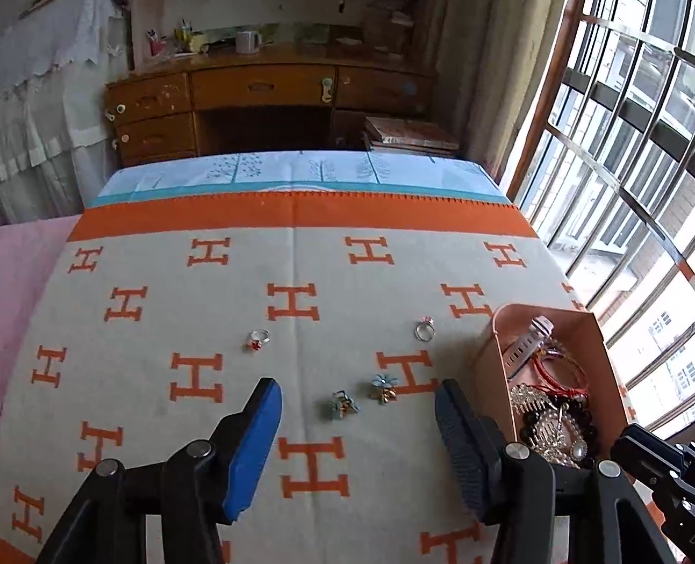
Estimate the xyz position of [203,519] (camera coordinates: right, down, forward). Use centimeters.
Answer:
(-2.9, 4.6, 4.9)

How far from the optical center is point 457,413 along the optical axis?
3.49 inches

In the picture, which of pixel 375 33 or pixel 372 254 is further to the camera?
pixel 375 33

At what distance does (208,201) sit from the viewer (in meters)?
0.400

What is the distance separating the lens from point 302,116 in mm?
1142

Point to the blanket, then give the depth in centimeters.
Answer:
(151, 423), 20.7 centimeters

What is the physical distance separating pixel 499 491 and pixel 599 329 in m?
0.280

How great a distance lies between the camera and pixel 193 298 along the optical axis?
29.4 centimetres

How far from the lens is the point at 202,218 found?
14.78 inches

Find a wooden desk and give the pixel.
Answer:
(258, 100)

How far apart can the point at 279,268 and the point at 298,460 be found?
0.189 metres

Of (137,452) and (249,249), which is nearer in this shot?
(137,452)

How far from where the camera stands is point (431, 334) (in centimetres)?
29.1

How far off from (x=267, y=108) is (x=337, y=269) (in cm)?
102.8

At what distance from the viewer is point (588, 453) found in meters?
0.201

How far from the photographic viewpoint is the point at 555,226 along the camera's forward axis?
32.31 inches

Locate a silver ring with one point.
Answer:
(423, 328)

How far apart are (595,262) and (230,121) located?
1.787 metres

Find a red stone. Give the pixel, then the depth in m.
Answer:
[258, 339], 0.266 m

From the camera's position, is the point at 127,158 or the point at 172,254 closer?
the point at 172,254

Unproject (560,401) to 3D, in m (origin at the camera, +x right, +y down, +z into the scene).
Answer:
(0.185, 0.101, 0.230)
